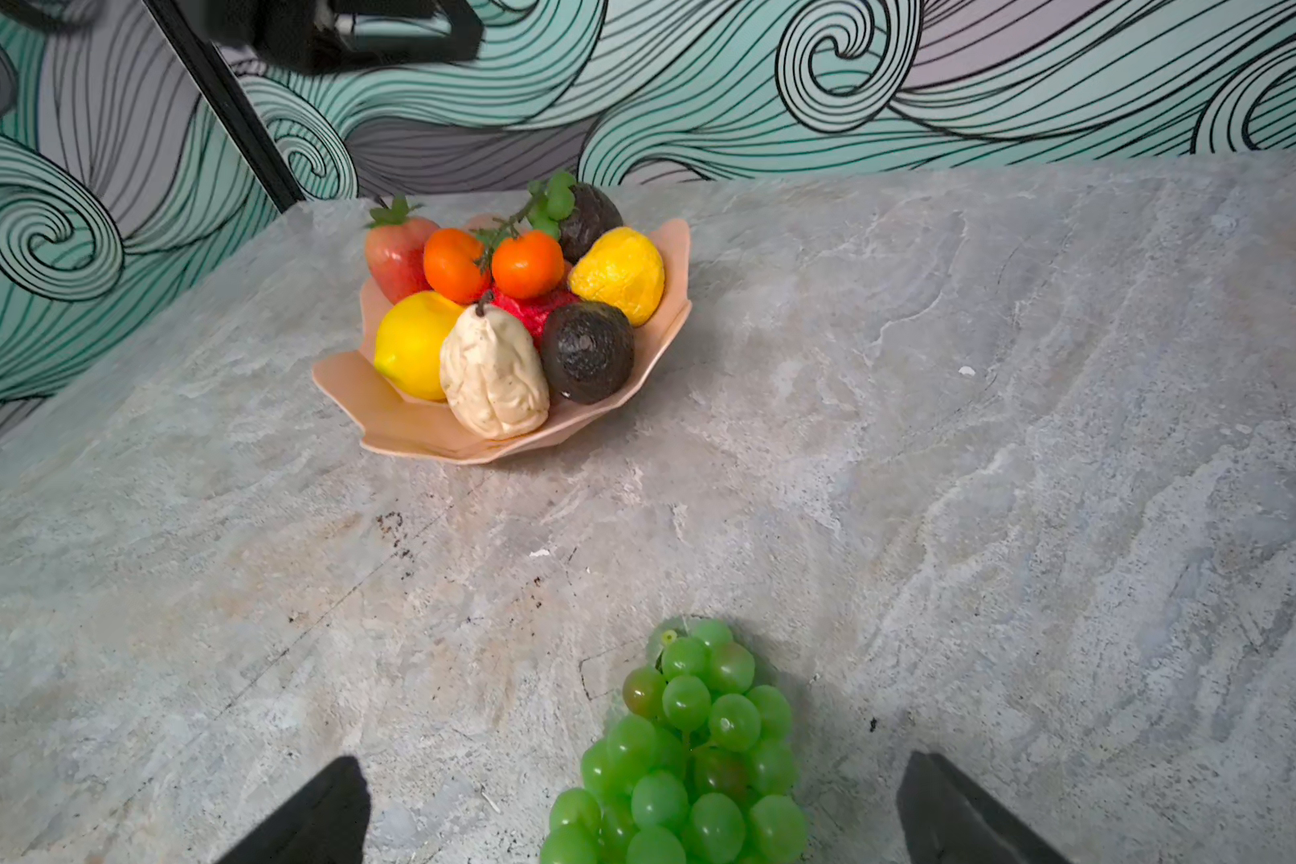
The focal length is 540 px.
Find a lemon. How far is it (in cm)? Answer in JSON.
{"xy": [410, 342], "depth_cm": 33.5}
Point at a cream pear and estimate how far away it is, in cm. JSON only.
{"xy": [495, 376], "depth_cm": 30.0}
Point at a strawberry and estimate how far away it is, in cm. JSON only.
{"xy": [394, 250], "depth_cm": 36.5}
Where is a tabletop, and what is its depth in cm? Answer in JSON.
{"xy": [1009, 419], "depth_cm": 29.9}
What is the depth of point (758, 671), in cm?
24.2
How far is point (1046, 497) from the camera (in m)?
0.267
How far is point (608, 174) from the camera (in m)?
0.606
